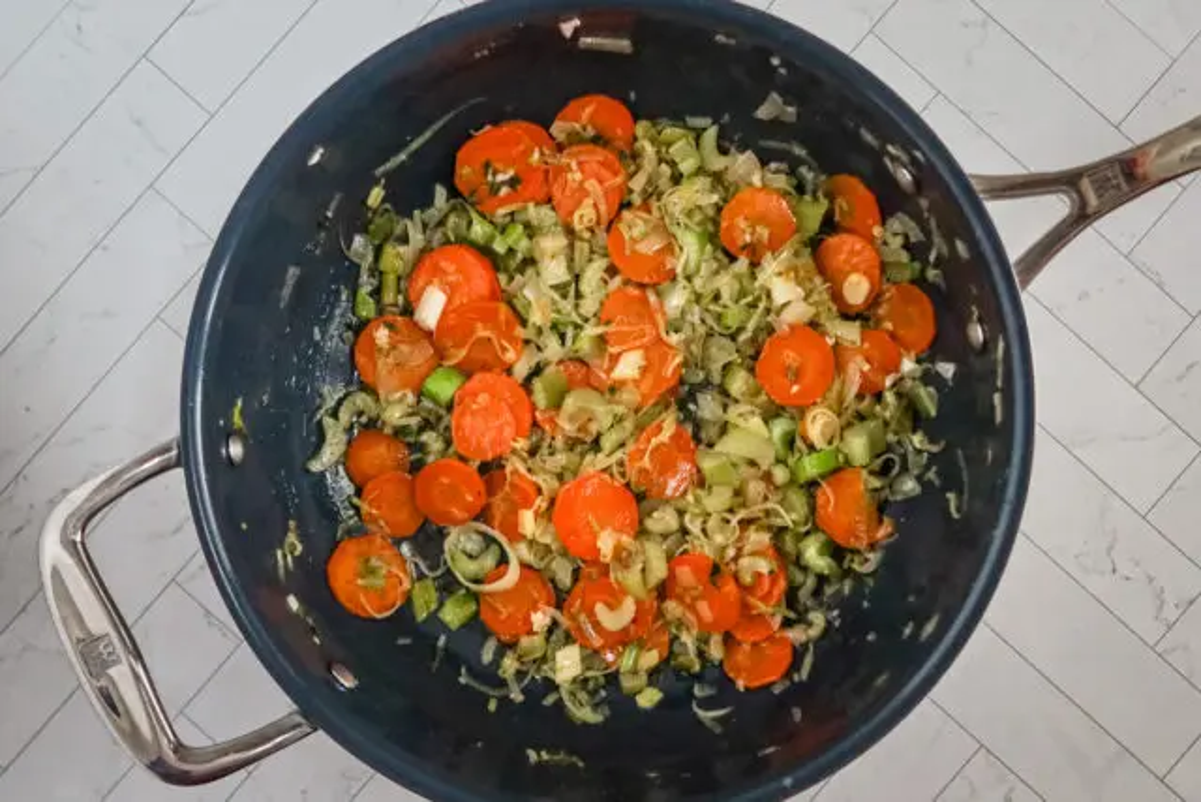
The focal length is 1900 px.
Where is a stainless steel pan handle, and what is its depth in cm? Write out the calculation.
Position in the image: (121, 650)
Opposite edges: (64, 500), (199, 782)
Size in the image = sqrt((199 - 64)^2 + (782 - 500)^2) = 313 px
Actual size: about 11.0 cm
Depth = focal length * actual size / size in the image = 1900 * 11.0 / 313 = 66.8 cm
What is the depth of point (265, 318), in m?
0.71
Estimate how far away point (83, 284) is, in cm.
78.8
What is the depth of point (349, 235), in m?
0.74
